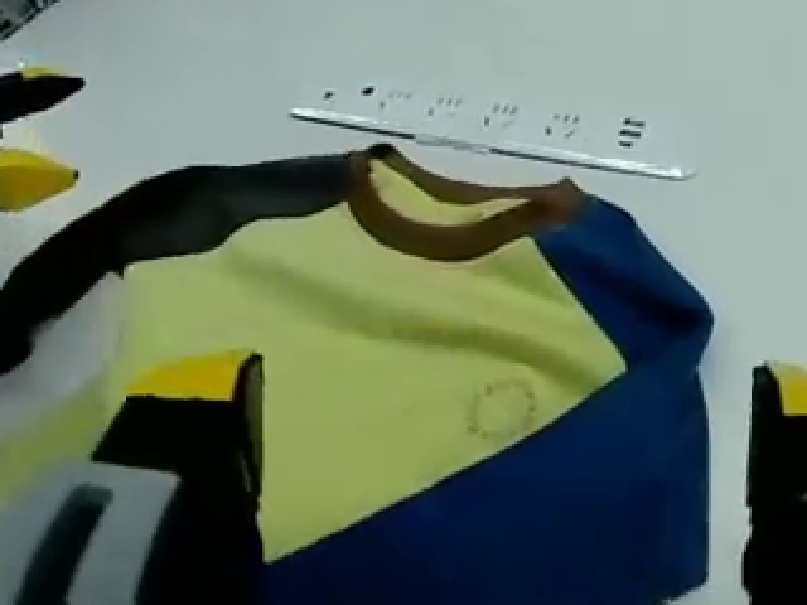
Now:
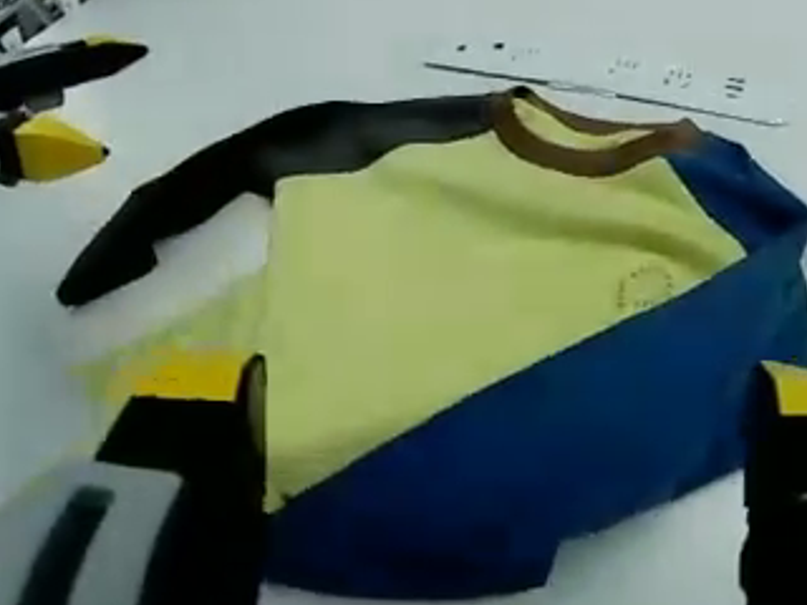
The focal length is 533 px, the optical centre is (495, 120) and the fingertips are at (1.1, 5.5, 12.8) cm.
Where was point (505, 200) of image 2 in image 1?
[348, 293]
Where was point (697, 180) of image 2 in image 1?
[571, 263]
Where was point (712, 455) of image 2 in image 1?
out of view
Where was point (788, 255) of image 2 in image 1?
[680, 367]
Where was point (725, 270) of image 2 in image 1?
[602, 389]
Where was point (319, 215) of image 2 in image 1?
[163, 308]
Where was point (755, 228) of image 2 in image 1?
[638, 329]
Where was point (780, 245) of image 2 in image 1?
[670, 355]
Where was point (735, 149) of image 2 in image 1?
[622, 219]
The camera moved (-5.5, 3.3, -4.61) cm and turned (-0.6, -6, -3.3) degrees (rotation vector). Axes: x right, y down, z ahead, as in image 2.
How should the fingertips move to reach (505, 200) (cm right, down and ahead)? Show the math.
Match in image 1: (348, 293)
Lens distortion: too large to triangulate
Depth ≈ 29.5 cm
Right of the camera = (x - centre x) * depth / focal length = (505 - 495) * 29.5 / 533 = 0.6 cm
Down from the camera = (y - centre y) * depth / focal length = (200 - 120) * 29.5 / 533 = 4.4 cm
Offset = (right, down, depth) - fingertips = (0.6, 4.4, 29.5) - (1.1, 5.5, 12.8) = (-0.5, -1.1, 16.7) cm
Between the fingers? no
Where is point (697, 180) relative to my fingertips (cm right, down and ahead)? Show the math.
Match in image 1: (571, 263)
Lens distortion: small
Without the rotation = (571, 263) rotated by (0.6, 6, 3.3) degrees = (620, 266)
Disparity in y = 266 - 180 = 86 px
Pixels from centre = 266 - 120 = 146 px
Depth = (focal length * move down - pixels from centre * move ahead) / disparity = (533 * 3.3 - 146 * (-4.61)) / 86 = (1758.9 - (-673.06)) / 86 = 2431.96 / 86 = 28.3 cm
Right of the camera ≈ 11.3 cm
Down from the camera ≈ 3.3 cm
Offset = (right, down, depth) - fingertips = (11.3, 3.3, 28.3) - (1.1, 5.5, 12.8) = (10.2, -2.2, 15.5) cm
Between the fingers? no
